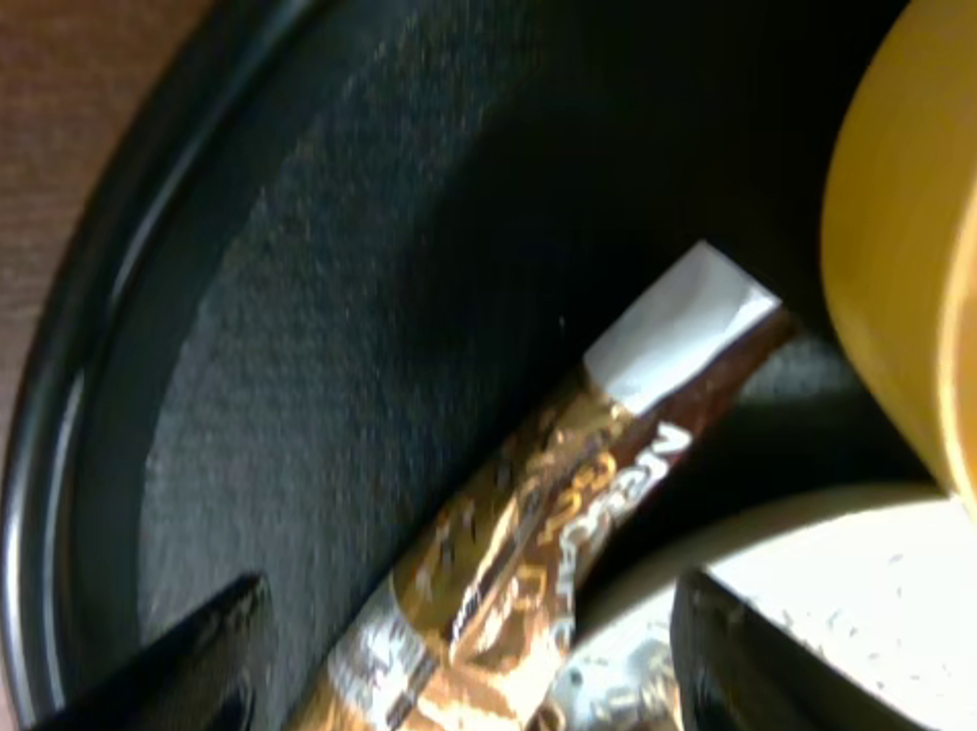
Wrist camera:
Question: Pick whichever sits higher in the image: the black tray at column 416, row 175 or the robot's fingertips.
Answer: the black tray at column 416, row 175

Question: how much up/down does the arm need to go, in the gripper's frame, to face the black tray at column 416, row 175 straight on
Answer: up by 5.3 centimetres

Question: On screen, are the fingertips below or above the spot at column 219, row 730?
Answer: above

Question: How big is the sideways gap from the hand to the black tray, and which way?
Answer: left by 0.9 centimetres

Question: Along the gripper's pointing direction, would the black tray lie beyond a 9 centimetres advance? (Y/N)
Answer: N

